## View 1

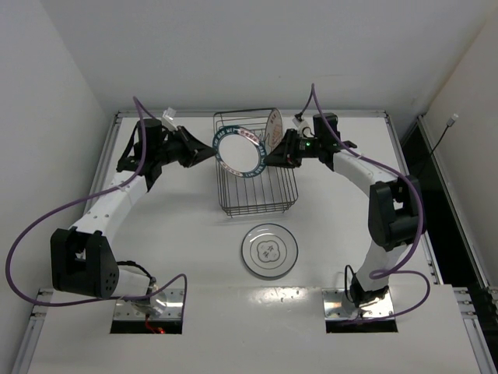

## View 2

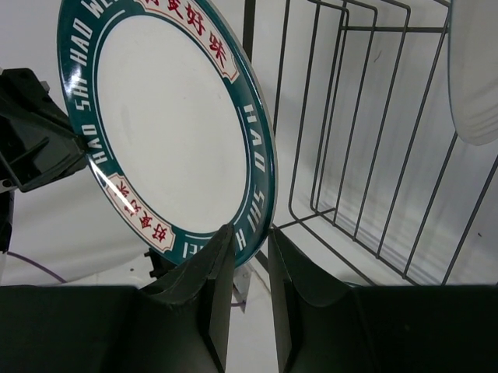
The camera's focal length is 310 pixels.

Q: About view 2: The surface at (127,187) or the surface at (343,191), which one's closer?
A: That would be the surface at (127,187).
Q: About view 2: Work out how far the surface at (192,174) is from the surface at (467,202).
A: Around 19.9 centimetres, point to point.
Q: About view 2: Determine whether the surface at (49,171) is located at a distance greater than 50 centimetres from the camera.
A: no
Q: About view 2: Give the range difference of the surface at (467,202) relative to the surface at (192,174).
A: The gap is 3.4 centimetres.
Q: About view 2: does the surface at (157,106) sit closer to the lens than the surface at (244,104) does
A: no
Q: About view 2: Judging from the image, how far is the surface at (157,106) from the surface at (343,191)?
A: Roughly 22.6 centimetres in a straight line.
